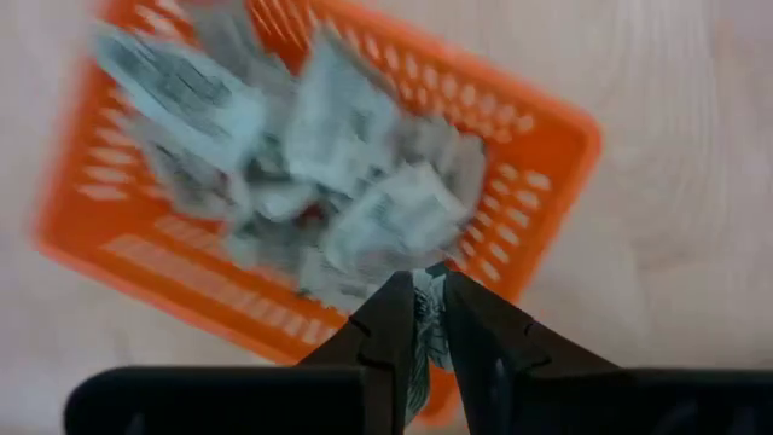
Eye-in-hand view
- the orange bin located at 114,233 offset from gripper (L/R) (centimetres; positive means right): -11.2
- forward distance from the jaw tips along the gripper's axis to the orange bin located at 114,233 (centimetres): 3.7
